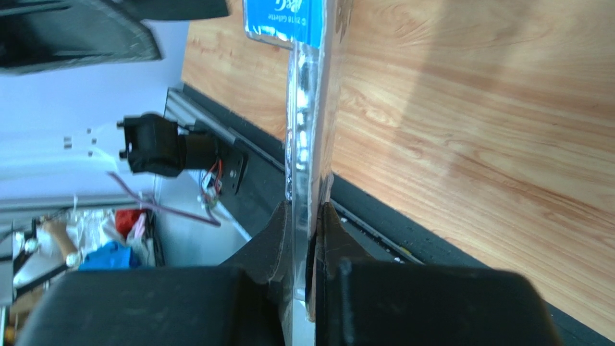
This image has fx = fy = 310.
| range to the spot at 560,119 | 19.9 cm |
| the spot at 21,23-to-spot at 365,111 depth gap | 18.1 cm |
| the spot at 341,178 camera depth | 34.6 cm |
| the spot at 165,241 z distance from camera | 75.9 cm |
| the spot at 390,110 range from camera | 29.4 cm |
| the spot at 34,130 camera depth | 62.7 cm |
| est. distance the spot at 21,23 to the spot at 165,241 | 70.3 cm |
